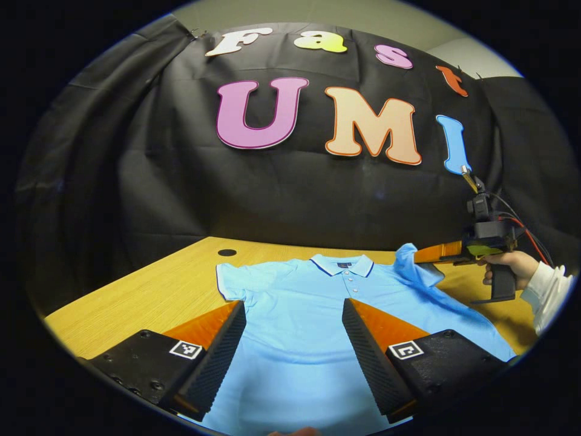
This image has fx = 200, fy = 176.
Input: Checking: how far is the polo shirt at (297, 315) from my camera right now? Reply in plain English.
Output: Close to 26.0 cm.
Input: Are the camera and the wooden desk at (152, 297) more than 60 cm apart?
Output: Nope.
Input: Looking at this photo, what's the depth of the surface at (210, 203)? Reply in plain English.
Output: Estimated at 61.5 cm.
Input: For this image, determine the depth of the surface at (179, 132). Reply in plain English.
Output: Depth: 56.7 cm.
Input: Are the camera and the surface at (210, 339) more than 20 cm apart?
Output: Nope.
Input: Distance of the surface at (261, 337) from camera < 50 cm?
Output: Yep.
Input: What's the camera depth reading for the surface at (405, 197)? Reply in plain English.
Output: Roughly 55.3 cm.
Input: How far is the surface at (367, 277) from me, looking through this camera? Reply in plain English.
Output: It's 39.1 cm away.
